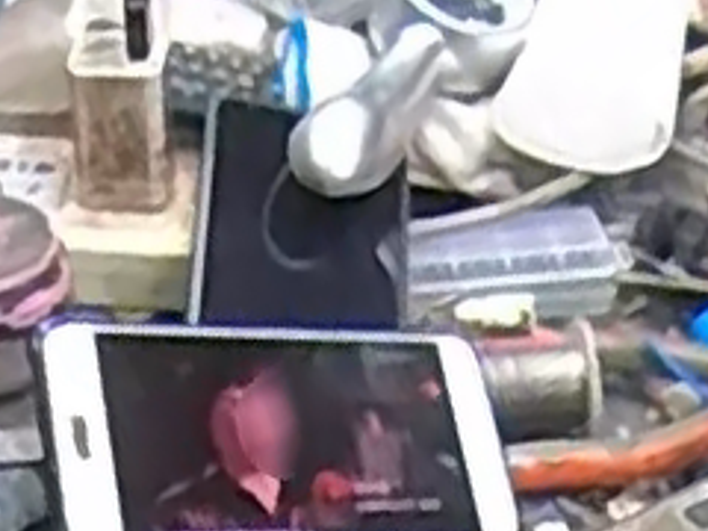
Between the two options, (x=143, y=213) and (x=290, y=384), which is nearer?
(x=290, y=384)

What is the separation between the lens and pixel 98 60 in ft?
2.074

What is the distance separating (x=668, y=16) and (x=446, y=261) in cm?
17.4

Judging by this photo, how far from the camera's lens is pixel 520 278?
2.189 ft

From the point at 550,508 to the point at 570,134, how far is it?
0.552 ft

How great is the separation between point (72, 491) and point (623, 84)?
30.4cm

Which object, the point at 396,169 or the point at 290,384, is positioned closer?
the point at 290,384

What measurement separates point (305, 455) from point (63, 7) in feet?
0.787

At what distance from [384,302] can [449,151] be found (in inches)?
3.62

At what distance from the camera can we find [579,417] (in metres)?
0.612

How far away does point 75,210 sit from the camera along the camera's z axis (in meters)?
0.656

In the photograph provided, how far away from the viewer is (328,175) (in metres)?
0.631

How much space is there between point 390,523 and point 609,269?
162 millimetres

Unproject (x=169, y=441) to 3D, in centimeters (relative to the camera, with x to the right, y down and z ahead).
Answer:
(-5.5, 5.2, 52.9)

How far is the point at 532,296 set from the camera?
669 millimetres

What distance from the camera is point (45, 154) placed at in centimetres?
69.1

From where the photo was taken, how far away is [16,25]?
696 millimetres

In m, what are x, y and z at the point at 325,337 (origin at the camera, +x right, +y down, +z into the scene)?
(-0.009, 0.023, 0.578)

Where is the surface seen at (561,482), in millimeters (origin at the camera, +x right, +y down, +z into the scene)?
(69, 72, 596)

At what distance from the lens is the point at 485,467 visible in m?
0.580
